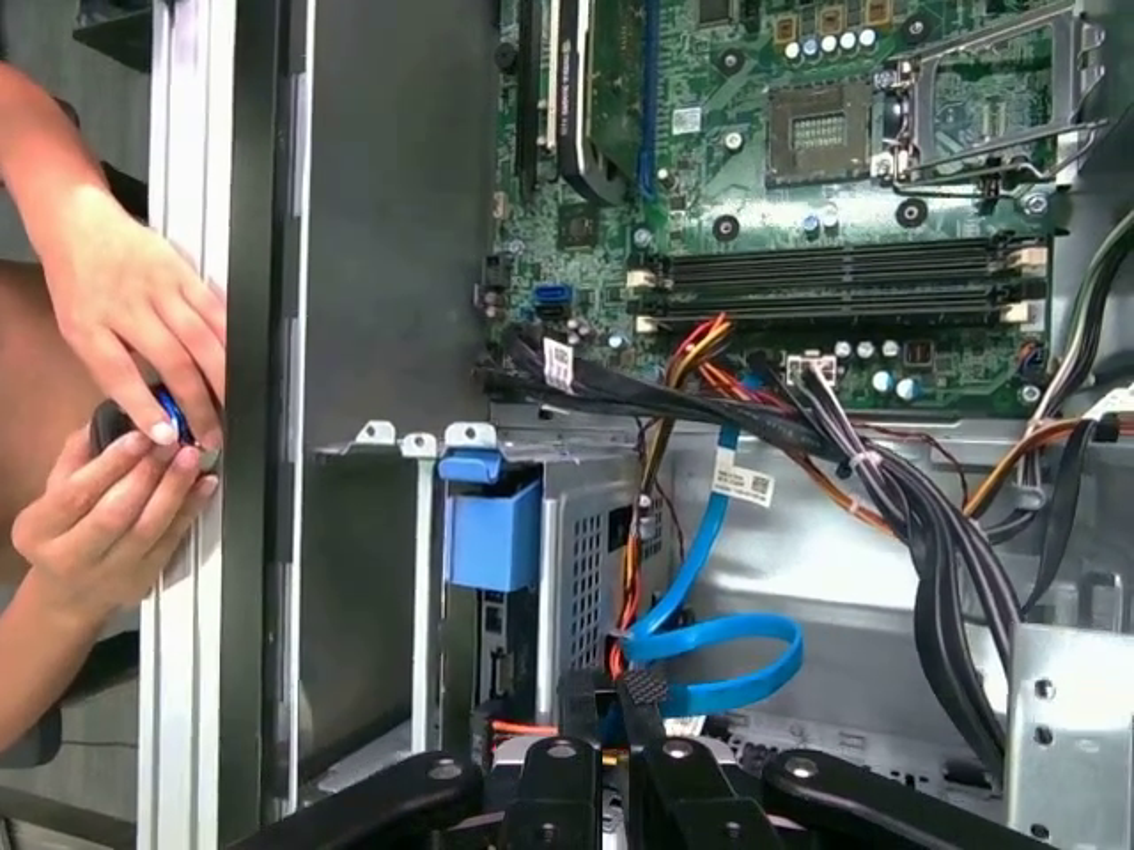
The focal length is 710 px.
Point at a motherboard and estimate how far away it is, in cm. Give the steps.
Pixel: (824, 172)
Opposite edges: (496, 185), (1059, 211)
Size in the image = √((1059 - 496)² + (211 - 185)²) = 564 px
Physical size ≈ 24.5 cm
Depth = focal length · physical size / size in the image = 710 · 24.5 / 564 = 30.8 cm
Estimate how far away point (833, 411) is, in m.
0.240
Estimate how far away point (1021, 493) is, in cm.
24.3
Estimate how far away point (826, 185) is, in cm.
29.6
